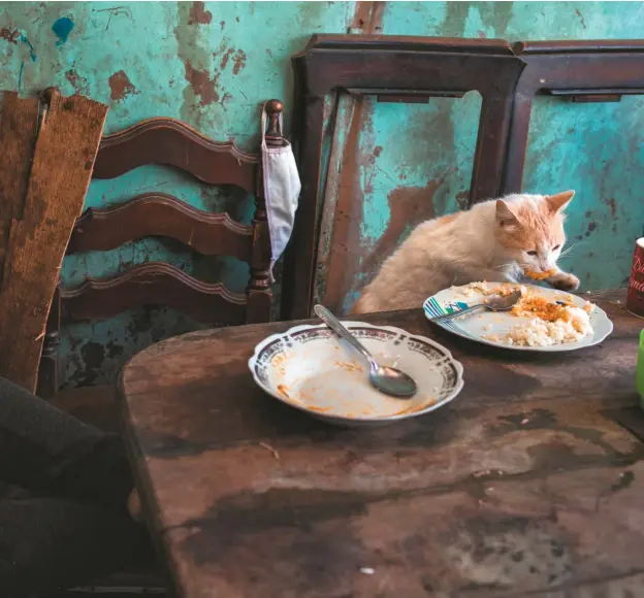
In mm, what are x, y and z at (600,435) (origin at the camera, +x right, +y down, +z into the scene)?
(356, 175, 910)

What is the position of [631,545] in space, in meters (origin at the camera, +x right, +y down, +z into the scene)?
(0.31, 0.25, 0.72)

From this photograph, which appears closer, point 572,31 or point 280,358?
point 280,358

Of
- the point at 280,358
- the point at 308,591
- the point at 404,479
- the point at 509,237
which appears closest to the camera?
the point at 308,591

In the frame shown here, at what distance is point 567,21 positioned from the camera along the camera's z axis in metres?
2.01

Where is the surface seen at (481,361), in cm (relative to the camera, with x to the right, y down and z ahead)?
(25, 10, 111)

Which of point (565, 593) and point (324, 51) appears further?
point (324, 51)

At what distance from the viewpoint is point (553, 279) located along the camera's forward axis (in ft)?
5.23

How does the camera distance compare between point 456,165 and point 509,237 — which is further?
point 456,165

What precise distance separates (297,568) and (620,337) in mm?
790

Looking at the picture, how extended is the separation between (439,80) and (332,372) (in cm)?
115

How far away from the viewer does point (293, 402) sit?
0.87 meters

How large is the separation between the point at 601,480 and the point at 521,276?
0.99 metres

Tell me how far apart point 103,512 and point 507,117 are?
1.50 meters

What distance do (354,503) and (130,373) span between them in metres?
0.41

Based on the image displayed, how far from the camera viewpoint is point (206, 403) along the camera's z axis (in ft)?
3.07

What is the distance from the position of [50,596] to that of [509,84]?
1.64 metres

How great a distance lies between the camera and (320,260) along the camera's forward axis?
6.84 feet

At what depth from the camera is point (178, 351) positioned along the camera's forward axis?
108cm

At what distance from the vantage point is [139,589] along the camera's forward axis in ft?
4.01

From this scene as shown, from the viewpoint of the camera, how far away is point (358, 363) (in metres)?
1.06

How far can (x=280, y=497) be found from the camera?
755 mm

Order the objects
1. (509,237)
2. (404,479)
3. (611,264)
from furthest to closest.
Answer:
(611,264), (509,237), (404,479)
